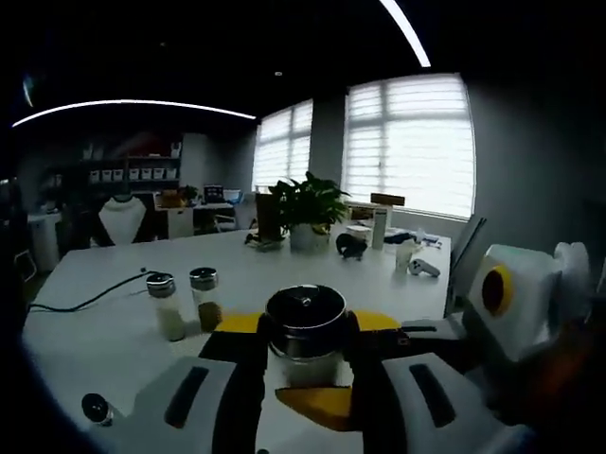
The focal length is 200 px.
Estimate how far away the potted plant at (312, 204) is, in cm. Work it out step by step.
True span: about 31.6 cm
Opposite edges: (304, 180), (326, 244)
Apparent span = sqrt((326 - 304)^2 + (244 - 180)^2) = 68 px
Depth = focal length * true span / apparent span = 200 * 31.6 / 68 = 92.9 cm
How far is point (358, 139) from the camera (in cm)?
246.0
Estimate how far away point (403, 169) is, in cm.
209.0
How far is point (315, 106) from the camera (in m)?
2.827
